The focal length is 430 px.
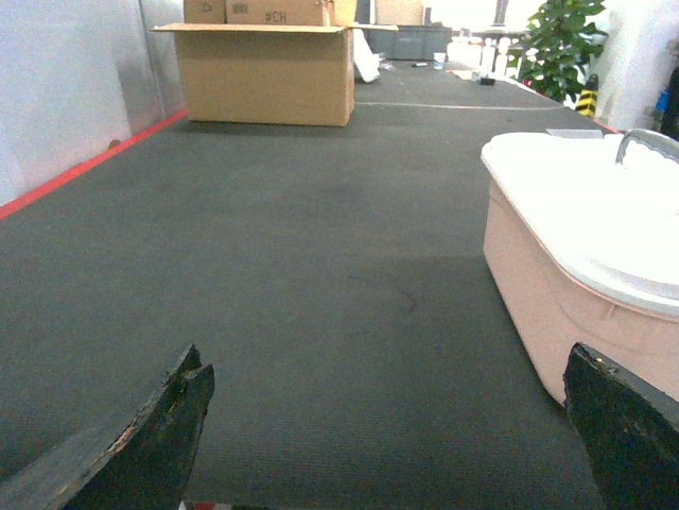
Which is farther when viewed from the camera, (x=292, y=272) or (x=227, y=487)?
(x=292, y=272)

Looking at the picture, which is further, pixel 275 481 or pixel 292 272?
pixel 292 272

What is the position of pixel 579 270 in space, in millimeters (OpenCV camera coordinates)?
(148, 3, 269)

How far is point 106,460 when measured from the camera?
2.51 inches

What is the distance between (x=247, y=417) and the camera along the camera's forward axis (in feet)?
1.17

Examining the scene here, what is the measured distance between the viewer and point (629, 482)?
0.259 feet

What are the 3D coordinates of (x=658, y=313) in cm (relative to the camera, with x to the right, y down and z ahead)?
(17.9, 2.8, 24.3)

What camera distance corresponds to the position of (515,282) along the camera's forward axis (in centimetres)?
42.5

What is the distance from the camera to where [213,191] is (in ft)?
2.56

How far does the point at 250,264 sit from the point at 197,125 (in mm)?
804

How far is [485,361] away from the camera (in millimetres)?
409

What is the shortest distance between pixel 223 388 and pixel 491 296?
31.1cm

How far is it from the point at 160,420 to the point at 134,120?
1230 mm

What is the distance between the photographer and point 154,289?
1.675 ft

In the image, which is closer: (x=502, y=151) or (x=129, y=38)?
(x=502, y=151)

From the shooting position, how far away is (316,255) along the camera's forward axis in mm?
581

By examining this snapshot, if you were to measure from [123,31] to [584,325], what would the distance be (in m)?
1.22
